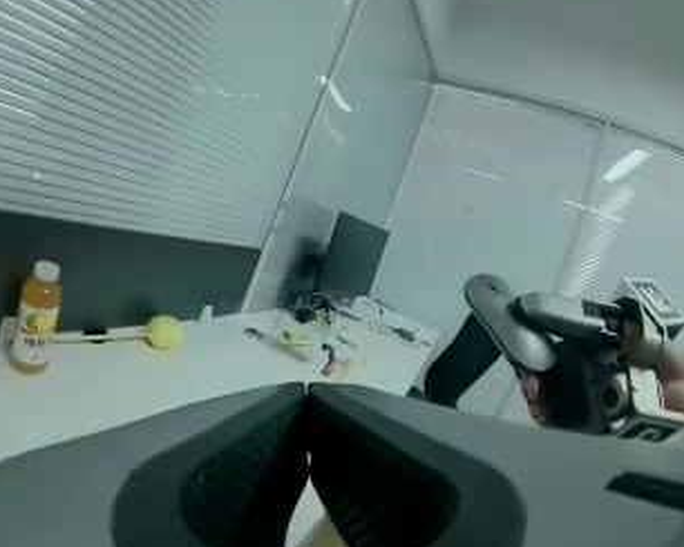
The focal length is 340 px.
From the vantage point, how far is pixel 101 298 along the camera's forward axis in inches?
23.92

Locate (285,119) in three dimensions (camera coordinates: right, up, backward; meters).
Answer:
(-0.167, 0.460, -0.929)

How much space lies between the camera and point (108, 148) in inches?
20.03

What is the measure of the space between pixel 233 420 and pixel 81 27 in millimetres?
641

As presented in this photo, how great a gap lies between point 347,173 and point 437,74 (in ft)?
4.06

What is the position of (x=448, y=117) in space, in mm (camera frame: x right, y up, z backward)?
(728, 1023, -2061)

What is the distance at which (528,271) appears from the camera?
1923 mm

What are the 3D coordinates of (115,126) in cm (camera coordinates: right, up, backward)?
(-41.7, 26.2, -50.1)

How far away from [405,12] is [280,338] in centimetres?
155.6

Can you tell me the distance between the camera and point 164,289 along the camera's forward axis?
76.0 centimetres

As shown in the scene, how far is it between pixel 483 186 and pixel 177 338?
6.311 ft

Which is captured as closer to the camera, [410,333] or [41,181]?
[41,181]

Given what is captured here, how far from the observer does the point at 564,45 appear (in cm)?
175.8

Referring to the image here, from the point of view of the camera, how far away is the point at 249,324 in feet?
3.52

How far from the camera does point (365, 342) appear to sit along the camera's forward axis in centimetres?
138.5

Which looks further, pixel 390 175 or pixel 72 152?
pixel 390 175

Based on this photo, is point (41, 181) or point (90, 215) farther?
point (90, 215)

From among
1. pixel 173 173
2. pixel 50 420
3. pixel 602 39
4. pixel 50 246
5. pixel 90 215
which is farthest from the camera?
pixel 602 39

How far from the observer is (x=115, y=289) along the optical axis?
2.067 feet

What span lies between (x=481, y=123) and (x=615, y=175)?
2.970 feet

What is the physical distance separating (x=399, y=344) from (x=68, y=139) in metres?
1.42

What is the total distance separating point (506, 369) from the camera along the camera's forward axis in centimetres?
194.4

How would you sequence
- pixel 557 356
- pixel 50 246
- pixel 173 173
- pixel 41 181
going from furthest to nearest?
pixel 173 173
pixel 50 246
pixel 41 181
pixel 557 356
